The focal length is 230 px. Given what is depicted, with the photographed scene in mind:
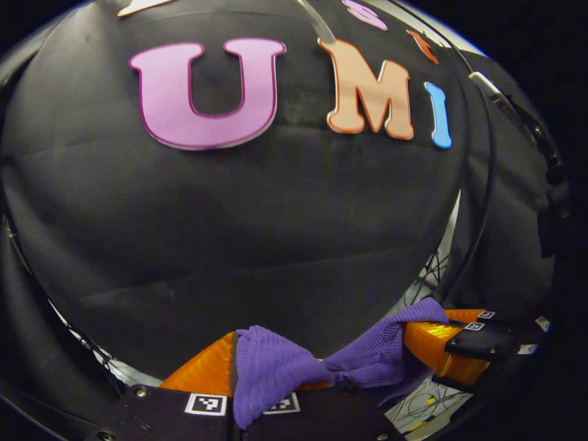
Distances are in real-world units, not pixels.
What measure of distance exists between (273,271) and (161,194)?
0.307m

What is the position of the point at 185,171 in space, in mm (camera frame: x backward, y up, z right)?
(-340, 100, -181)

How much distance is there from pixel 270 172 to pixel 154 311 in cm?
43.5

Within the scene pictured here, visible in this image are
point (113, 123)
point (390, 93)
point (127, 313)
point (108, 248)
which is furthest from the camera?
point (390, 93)

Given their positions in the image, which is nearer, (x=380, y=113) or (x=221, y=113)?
(x=221, y=113)

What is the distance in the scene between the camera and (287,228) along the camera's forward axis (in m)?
0.469

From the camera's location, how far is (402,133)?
48.7 cm

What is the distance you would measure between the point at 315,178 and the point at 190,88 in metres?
0.314

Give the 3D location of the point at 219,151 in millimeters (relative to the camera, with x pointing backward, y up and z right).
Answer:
(-355, 140, -123)

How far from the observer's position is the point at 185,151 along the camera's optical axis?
329 mm

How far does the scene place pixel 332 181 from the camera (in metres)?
0.472

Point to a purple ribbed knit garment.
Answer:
[278, 370]

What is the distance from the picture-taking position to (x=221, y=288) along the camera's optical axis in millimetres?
450

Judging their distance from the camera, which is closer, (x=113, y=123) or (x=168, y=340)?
(x=113, y=123)

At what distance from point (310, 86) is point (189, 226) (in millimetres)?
398

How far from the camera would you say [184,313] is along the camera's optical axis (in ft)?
1.408

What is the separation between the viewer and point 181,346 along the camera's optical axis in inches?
17.76

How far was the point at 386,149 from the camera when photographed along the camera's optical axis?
483 mm
